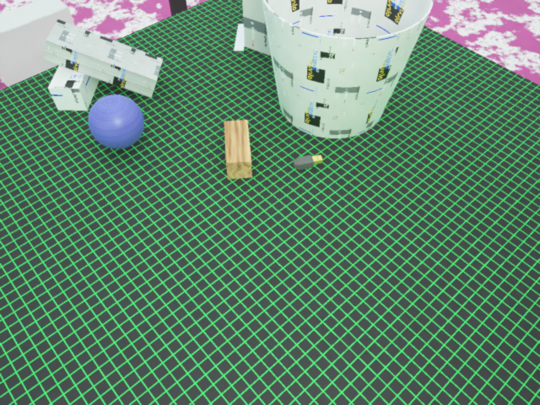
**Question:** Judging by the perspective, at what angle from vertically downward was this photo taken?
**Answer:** 38°

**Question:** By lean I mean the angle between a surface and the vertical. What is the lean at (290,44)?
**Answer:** 8°

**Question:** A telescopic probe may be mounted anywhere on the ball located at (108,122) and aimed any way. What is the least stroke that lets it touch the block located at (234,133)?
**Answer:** 10.0 centimeters

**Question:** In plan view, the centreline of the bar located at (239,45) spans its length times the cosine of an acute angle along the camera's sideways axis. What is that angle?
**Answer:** 87°

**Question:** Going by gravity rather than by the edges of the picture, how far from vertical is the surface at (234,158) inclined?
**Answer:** 88°

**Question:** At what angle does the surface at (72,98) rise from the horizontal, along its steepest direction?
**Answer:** 90°

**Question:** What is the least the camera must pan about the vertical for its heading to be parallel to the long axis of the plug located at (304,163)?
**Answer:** 75°

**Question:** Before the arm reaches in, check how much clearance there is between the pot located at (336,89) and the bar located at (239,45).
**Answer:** 9.8 centimeters

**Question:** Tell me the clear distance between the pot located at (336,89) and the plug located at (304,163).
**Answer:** 3.9 centimeters

